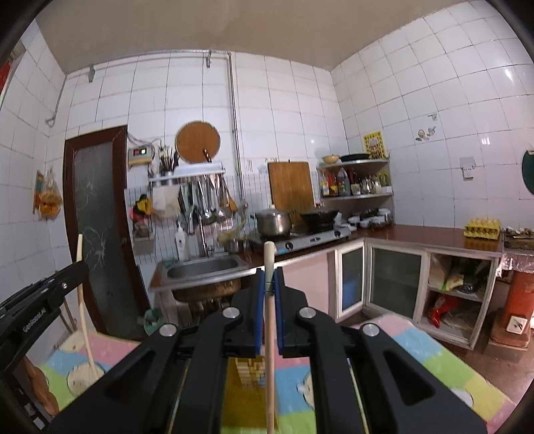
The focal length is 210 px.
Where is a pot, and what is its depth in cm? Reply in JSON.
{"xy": [273, 222], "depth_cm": 137.8}
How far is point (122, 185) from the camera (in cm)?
129.3
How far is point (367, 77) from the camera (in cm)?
164.8
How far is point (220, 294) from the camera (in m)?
1.13
